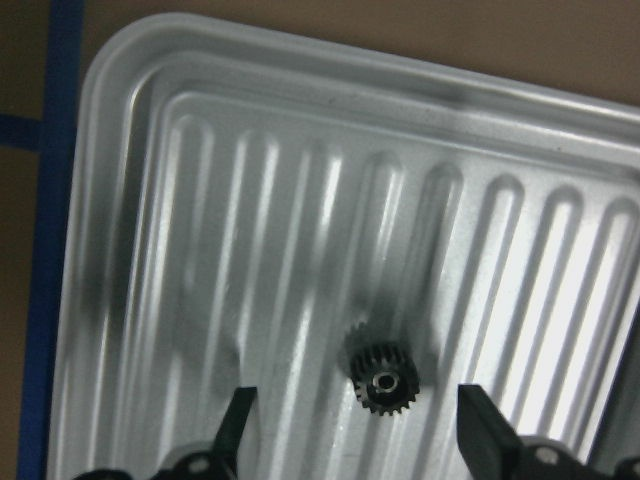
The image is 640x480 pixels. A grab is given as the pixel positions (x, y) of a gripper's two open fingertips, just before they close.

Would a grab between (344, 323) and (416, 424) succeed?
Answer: Yes

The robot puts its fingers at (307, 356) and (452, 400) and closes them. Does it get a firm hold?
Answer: Yes

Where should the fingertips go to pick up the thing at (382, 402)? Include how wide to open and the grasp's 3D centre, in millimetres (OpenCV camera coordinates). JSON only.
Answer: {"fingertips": [[321, 395], [446, 356]], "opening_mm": 45, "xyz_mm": [20, 47, 157]}

